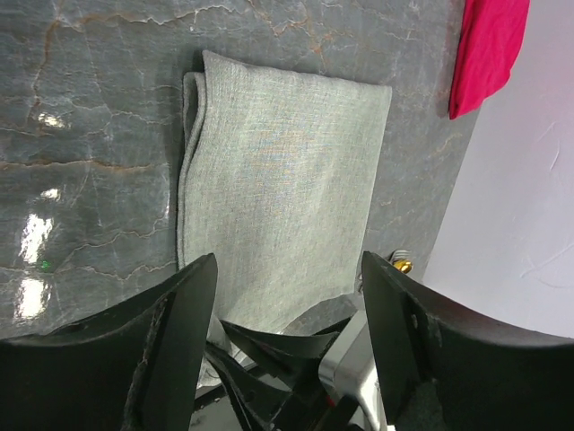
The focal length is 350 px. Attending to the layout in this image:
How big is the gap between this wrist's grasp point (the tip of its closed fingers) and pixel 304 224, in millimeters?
194

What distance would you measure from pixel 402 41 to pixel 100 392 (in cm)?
42.8

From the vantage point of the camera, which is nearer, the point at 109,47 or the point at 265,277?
the point at 109,47

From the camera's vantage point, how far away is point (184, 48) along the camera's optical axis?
194 millimetres

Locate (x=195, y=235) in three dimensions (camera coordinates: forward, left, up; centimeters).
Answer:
(24.3, 6.7, -1.3)

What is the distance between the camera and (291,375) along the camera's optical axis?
208mm

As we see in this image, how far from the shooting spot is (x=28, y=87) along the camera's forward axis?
146 mm

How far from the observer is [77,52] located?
15.5cm

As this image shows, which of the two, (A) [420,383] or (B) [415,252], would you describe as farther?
(B) [415,252]

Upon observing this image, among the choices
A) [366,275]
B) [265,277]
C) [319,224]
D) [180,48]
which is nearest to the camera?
[366,275]

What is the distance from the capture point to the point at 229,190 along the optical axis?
0.835 feet

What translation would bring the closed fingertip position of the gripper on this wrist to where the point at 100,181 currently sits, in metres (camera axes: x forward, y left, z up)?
(0.032, 0.098, 0.037)

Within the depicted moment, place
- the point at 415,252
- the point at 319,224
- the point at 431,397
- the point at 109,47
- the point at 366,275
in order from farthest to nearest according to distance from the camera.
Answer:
the point at 415,252
the point at 319,224
the point at 109,47
the point at 366,275
the point at 431,397

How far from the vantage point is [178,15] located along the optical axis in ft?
0.61

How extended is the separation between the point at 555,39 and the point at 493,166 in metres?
0.28

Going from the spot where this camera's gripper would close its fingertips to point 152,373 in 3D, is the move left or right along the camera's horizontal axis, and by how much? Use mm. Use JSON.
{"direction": "left", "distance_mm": 31}

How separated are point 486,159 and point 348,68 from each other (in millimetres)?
599

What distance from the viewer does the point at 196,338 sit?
11.8cm

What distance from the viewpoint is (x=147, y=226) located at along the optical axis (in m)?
0.21

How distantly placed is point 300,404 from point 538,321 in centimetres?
76.2

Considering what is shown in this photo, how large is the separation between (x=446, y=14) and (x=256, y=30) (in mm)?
353

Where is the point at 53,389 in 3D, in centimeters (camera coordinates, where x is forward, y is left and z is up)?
(5.3, 3.6, -2.6)

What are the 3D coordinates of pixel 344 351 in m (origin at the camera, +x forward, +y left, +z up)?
(0.151, -0.023, -0.058)

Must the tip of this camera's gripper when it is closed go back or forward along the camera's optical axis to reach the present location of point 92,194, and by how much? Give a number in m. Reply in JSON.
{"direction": "forward", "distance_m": 0.031}

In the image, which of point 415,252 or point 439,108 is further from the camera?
point 415,252

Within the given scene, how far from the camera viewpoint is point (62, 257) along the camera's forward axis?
17.8 centimetres
